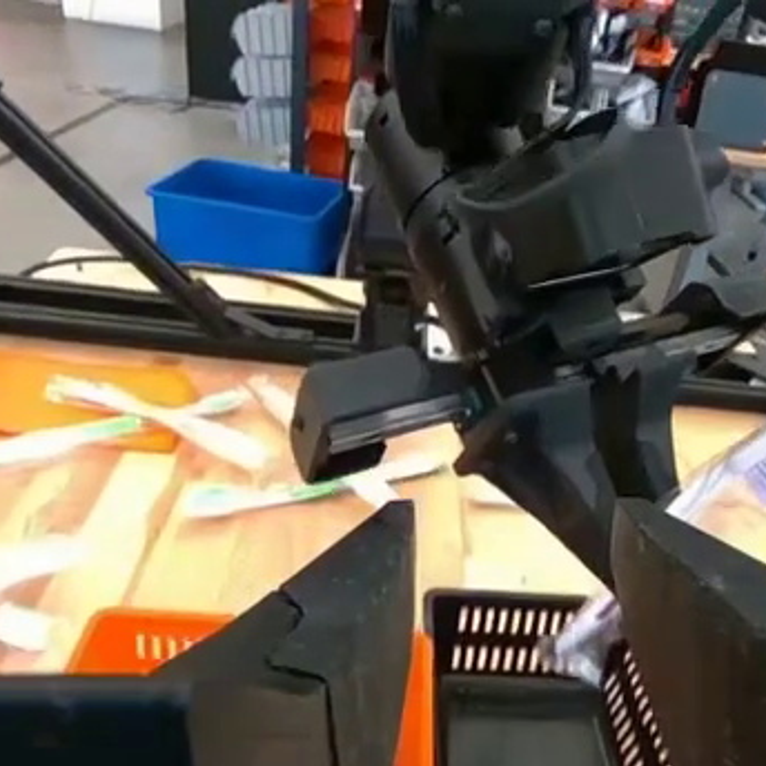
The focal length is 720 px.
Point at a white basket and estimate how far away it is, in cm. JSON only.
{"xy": [263, 36], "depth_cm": 243.5}
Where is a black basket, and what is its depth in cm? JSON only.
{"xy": [551, 738], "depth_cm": 35.6}
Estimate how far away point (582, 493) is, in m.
0.223
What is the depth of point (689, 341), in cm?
25.0
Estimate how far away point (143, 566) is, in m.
0.414
